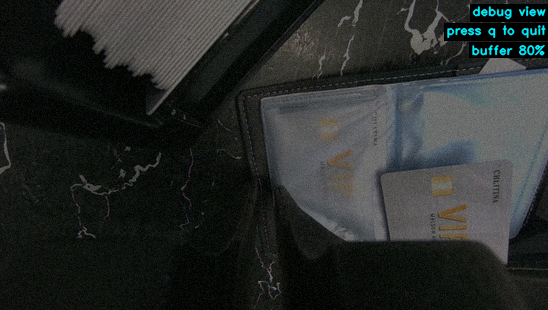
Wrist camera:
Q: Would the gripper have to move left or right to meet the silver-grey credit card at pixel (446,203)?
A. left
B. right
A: B
